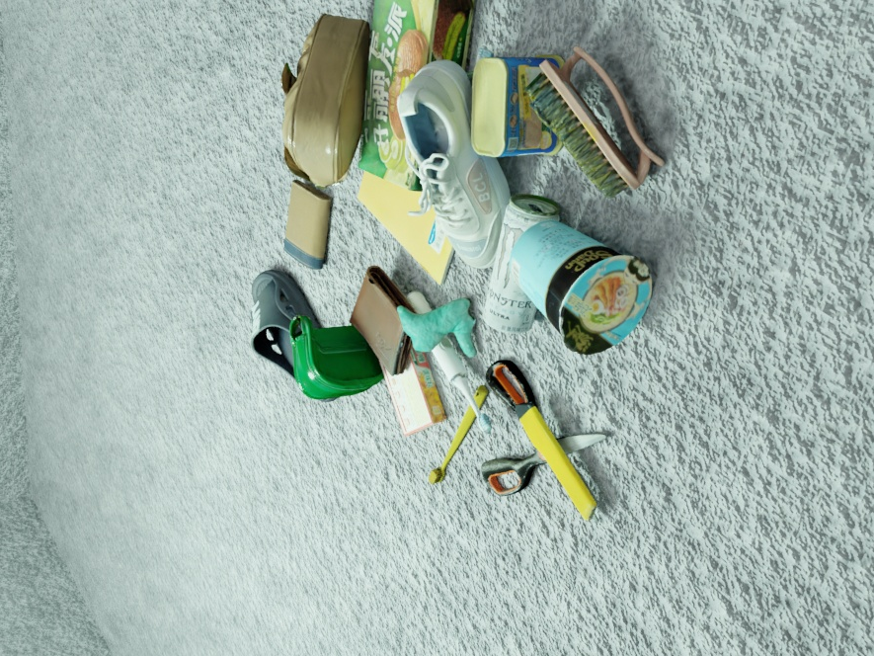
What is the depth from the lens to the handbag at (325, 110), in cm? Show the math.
Edge pixels: (330, 15), (315, 185)
Real size across the line of sight ≈ 21.2 cm
Size in pixels = sqrt((330 - 315)^2 + (185 - 15)^2) = 171 px
Focal length ≈ 910 px
Distance = focal length * real size / size in pixels = 910 * 21.2 / 171 = 112.8 cm
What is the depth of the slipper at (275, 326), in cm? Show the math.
Edge pixels: (286, 271), (286, 371)
Real size across the line of sight ≈ 15.9 cm
Size in pixels = 371 - 271 = 100 px
Distance = focal length * real size / size in pixels = 910 * 15.9 / 100 = 144.7 cm
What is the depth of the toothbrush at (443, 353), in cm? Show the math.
Edge pixels: (408, 293), (490, 430)
Real size across the line of sight ≈ 20.0 cm
Size in pixels = sqrt((490 - 408)^2 + (430 - 293)^2) = 160 px
Distance = focal length * real size / size in pixels = 910 * 20.0 / 160 = 113.8 cm
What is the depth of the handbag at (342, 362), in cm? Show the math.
Edge pixels: (293, 369), (382, 369)
Real size across the line of sight ≈ 12.5 cm
Size in pixels = 382 - 293 = 89 px
Distance = focal length * real size / size in pixels = 910 * 12.5 / 89 = 127.8 cm
